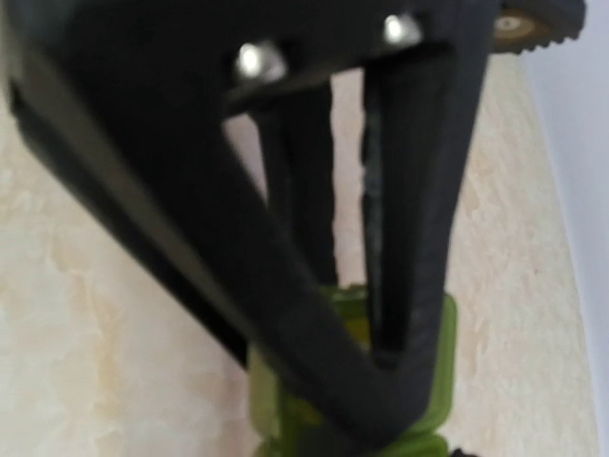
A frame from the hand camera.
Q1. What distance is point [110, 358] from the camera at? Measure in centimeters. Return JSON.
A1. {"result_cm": 18.4}

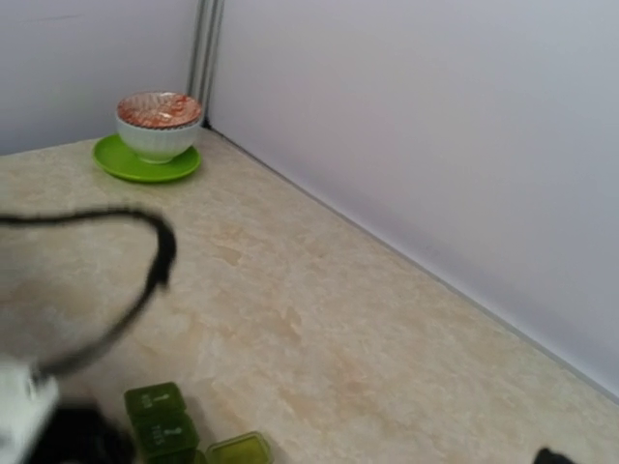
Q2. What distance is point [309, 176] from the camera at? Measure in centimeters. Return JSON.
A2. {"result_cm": 74.7}

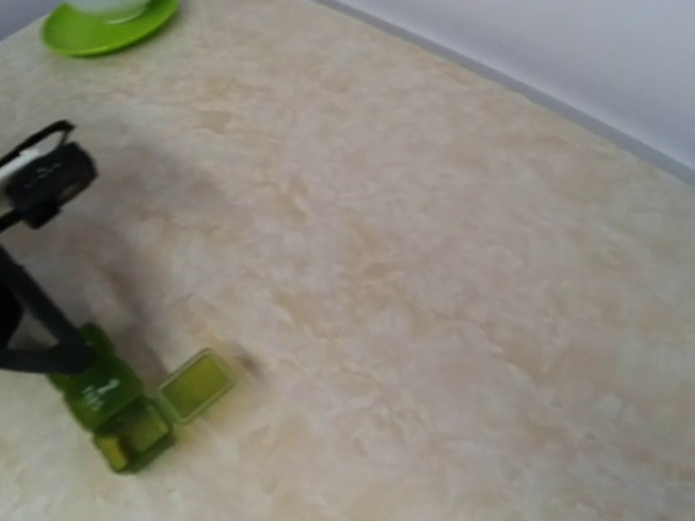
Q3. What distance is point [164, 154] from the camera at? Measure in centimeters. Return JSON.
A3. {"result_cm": 49.0}

